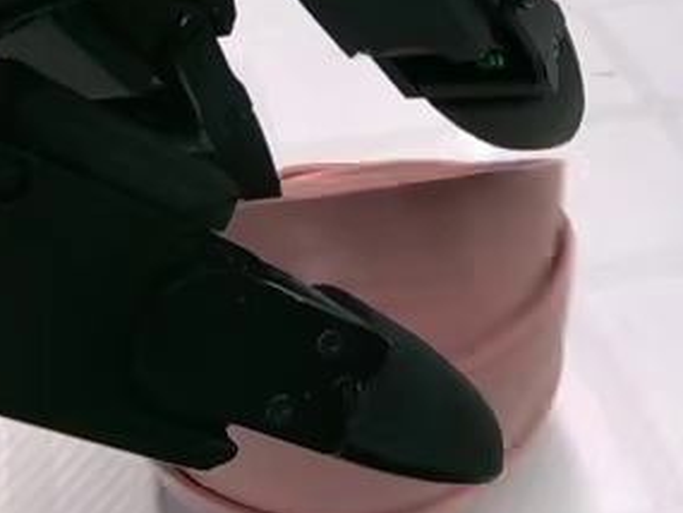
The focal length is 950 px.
| camera range to the spot at (3,159) (mm) | 86 |
| measured depth of the spot at (276,339) (mm) | 107 |
| farther from viewpoint the spot at (353,411) vs the spot at (125,346) | spot at (353,411) |
| depth of the spot at (133,377) (mm) | 97 |
| depth to the spot at (298,94) (mm) | 409 |
| measured depth of the spot at (281,32) (mm) | 441 |
